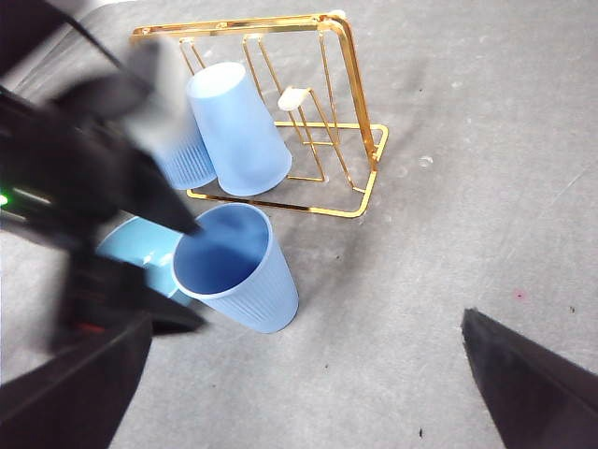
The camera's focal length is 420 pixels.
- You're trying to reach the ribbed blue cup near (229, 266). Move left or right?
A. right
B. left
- B. left
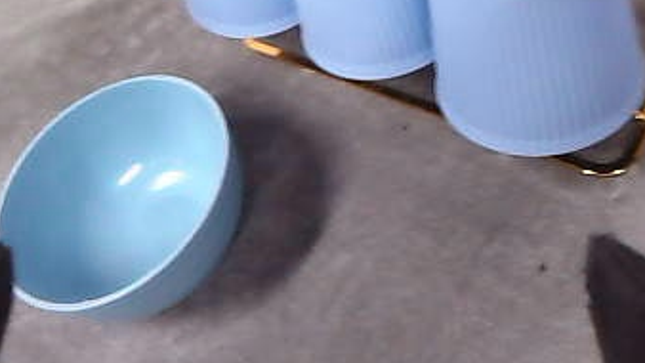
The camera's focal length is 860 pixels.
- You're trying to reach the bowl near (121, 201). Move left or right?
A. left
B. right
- A. left
